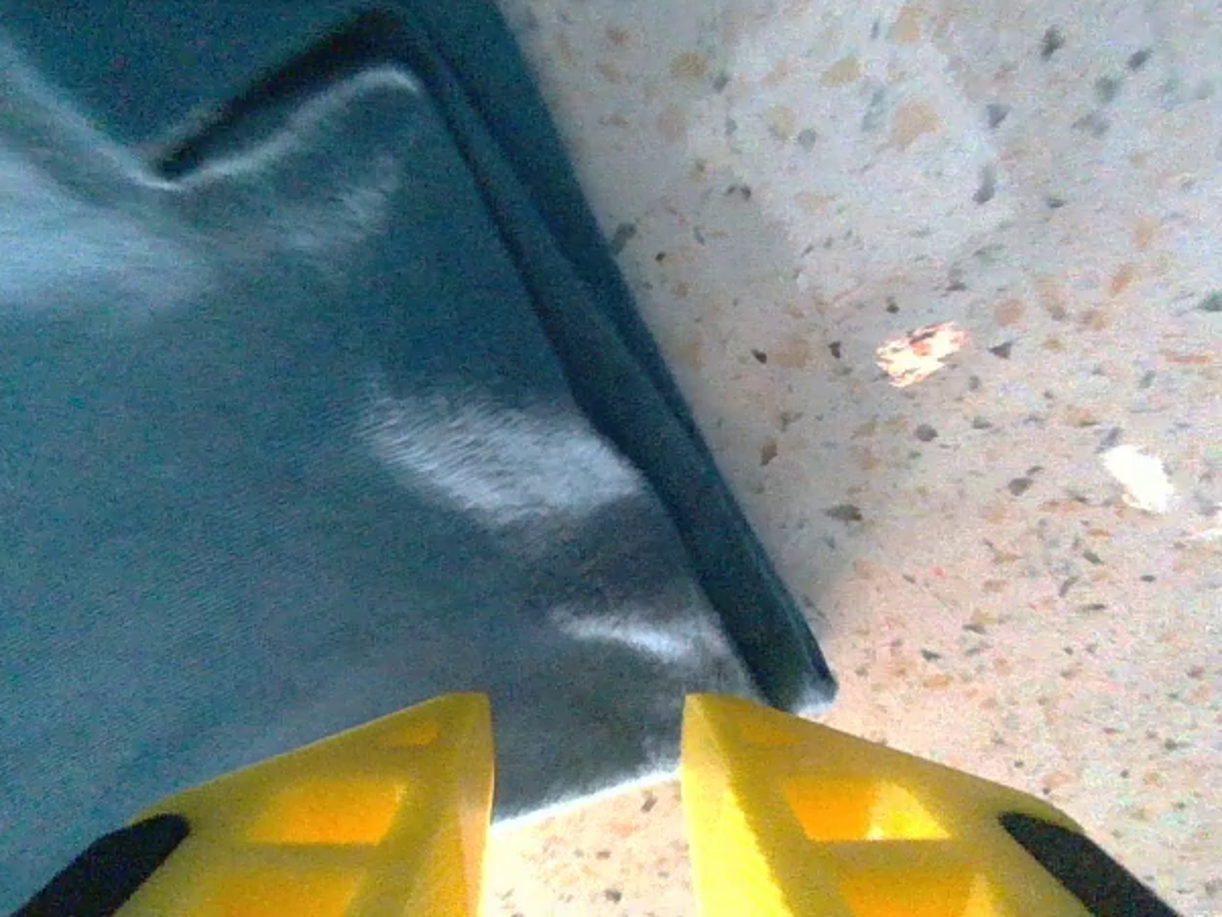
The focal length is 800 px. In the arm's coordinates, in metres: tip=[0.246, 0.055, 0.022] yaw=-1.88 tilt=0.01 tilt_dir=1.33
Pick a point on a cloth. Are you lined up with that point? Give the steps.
Cloth: at (312, 440)
Spot straight below the gripper: (586, 648)
Offset right in the picture ≈ -0.031 m
Offset up in the picture ≈ 0.032 m
Picture right, in the arm's axes = (cos(yaw), sin(yaw)) = (cos(-1.88), sin(-1.88)) = (-0.304, -0.953)
Picture up, in the arm's axes = (-sin(yaw), cos(yaw)) = (0.953, -0.304)
Move = offset right · picture right + offset up · picture up = -0.031 · (-0.304, -0.953) + 0.032 · (0.953, -0.304) = (0.040, 0.020) m
Goal = tip + move = (0.246, 0.055) + (0.040, 0.020) = (0.286, 0.075) m
Distance to move = √(0.040² + 0.020²) = 0.045 m
Lined up (within 0.02 m)? 0.045 ≥ 0.02, so no
